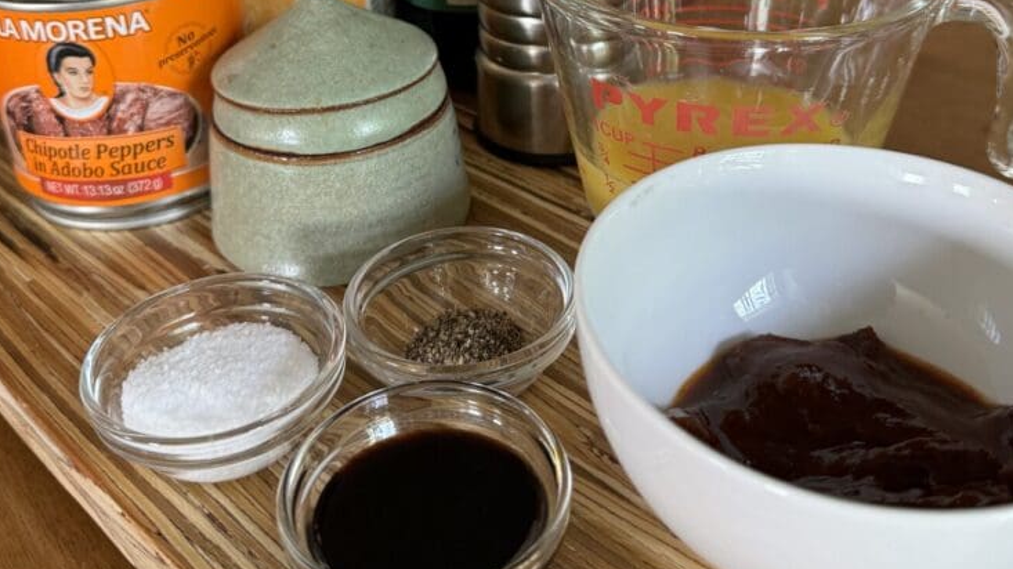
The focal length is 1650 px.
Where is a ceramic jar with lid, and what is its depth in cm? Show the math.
Pixel: (329, 142)
Opposite edges: (282, 274), (377, 14)
Size in pixels = sqrt((377 - 282)**2 + (274 - 14)**2) = 277 px
True size ~ 8.1 cm
Depth = focal length * true size / size in pixels = 1650 * 8.1 / 277 = 48.2 cm
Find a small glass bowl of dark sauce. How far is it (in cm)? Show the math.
Pixel: (423, 503)
Opposite edges: (281, 539), (570, 470)
Size in pixels = sqrt((570 - 281)**2 + (539 - 470)**2) = 297 px
True size ~ 7.3 cm
Depth = focal length * true size / size in pixels = 1650 * 7.3 / 297 = 40.6 cm
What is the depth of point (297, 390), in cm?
43.1
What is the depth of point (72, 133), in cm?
51.2
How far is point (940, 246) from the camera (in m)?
0.43
